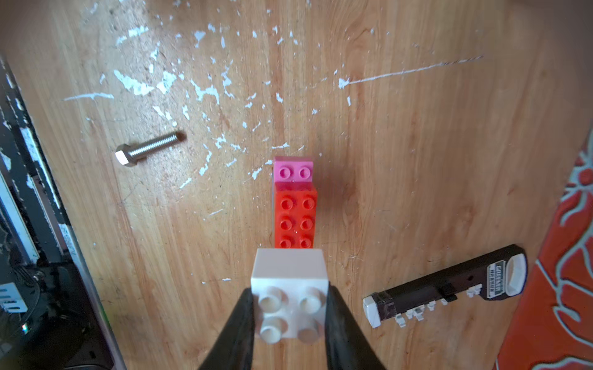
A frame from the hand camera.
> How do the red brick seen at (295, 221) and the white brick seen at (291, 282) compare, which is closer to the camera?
It looks like the white brick is nearer.
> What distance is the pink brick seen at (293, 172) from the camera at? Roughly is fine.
I'd say 17 cm.
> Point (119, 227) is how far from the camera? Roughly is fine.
The camera is 27 cm from point (119, 227).
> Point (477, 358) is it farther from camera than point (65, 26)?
Yes
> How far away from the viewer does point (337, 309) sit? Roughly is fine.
About 8 cm from the camera.
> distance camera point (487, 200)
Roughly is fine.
Somewhere near 32 cm.
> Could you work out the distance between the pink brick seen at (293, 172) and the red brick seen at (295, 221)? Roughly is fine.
Just about 4 cm.
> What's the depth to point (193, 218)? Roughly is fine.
Roughly 28 cm from the viewpoint.
